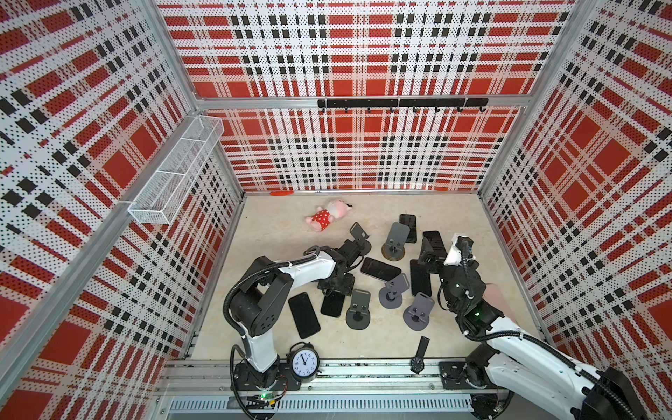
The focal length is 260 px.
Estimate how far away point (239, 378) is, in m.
0.744
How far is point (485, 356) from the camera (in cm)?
65.1
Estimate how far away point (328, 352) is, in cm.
79.4
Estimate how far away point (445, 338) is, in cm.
81.8
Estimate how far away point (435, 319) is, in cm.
85.8
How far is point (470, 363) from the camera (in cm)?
67.1
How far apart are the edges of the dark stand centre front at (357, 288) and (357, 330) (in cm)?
15.1
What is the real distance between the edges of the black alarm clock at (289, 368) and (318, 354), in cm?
8.7
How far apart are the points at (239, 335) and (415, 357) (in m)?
0.526
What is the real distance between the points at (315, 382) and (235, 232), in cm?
66.6
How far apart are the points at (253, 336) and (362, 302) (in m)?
0.382
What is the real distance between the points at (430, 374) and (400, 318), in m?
0.176
